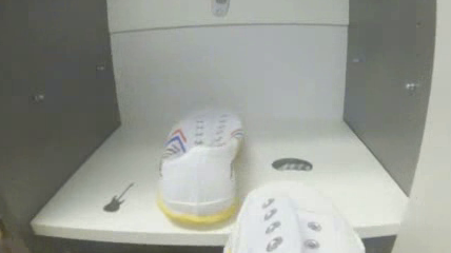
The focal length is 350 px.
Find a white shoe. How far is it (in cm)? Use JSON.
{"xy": [198, 183], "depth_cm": 24.2}
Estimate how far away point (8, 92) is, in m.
0.233
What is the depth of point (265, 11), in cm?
43.8
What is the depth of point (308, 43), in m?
0.460
